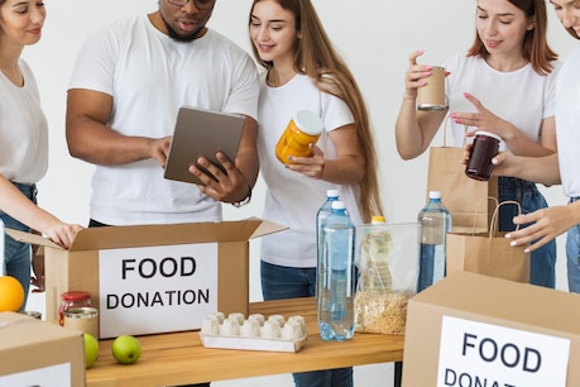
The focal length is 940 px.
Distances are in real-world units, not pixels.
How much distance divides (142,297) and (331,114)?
892mm

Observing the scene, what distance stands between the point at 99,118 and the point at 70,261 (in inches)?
28.1

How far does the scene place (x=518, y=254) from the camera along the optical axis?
1852mm

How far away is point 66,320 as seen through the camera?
5.86 feet

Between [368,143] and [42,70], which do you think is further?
[42,70]

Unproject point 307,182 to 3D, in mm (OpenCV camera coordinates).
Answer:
(49, -30, 2584)

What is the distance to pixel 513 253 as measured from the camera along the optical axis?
72.6 inches

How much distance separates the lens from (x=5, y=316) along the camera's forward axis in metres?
1.59

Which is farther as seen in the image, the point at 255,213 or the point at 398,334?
the point at 255,213

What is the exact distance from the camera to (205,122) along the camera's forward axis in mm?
2076

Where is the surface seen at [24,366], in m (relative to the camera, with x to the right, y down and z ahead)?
(-0.39, 0.26, 1.40)

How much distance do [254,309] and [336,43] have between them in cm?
264

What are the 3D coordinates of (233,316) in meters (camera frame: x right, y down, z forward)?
(-0.11, 0.24, 1.87)

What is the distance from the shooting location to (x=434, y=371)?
5.26 ft

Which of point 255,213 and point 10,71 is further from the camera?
point 255,213

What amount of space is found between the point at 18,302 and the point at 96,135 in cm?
71

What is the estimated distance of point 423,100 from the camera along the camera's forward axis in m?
2.22

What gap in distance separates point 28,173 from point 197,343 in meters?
0.88

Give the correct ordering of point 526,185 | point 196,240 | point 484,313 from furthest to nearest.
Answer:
point 526,185, point 196,240, point 484,313

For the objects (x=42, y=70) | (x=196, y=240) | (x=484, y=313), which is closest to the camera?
(x=484, y=313)

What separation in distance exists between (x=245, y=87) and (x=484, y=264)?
971 millimetres

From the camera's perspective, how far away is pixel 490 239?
6.02ft

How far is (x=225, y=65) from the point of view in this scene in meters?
2.54
